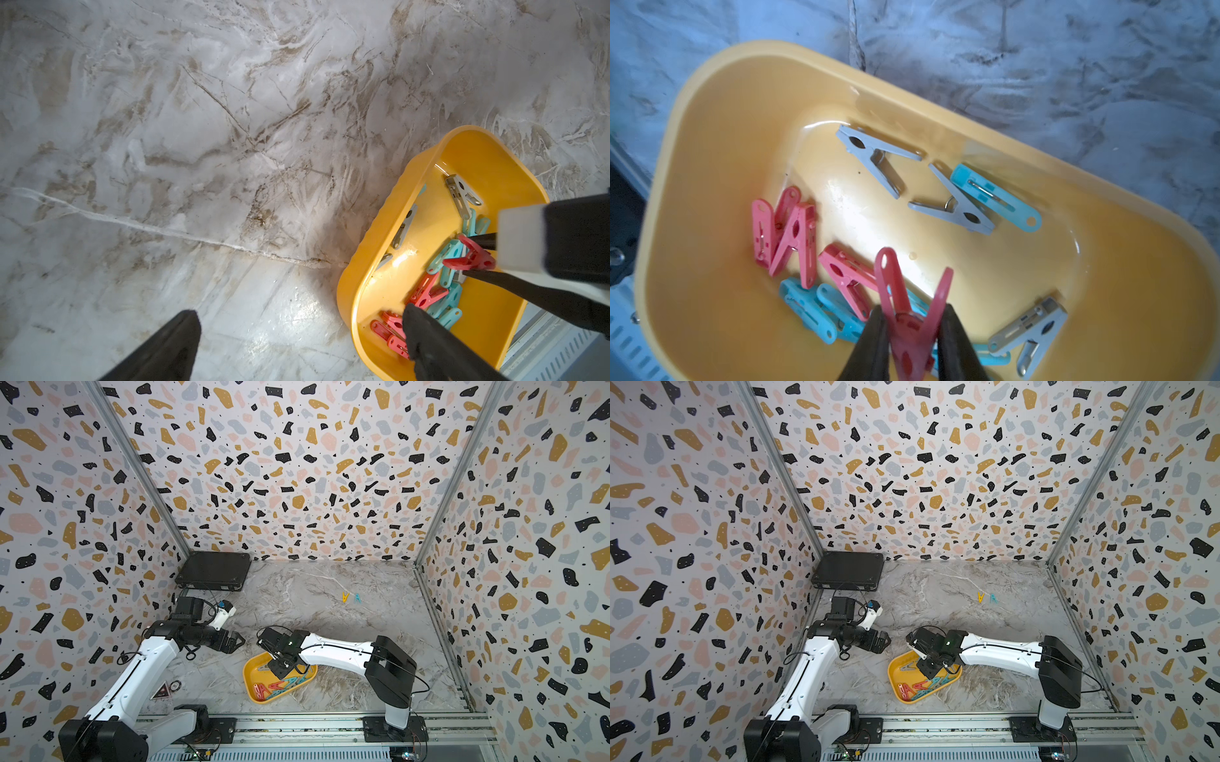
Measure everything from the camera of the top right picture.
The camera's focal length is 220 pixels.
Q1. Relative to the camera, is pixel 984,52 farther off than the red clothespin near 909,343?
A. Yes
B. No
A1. A

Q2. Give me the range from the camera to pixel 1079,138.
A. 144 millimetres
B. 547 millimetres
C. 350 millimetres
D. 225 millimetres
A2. A

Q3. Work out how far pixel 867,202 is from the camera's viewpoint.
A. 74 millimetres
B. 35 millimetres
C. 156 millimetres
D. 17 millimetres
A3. C

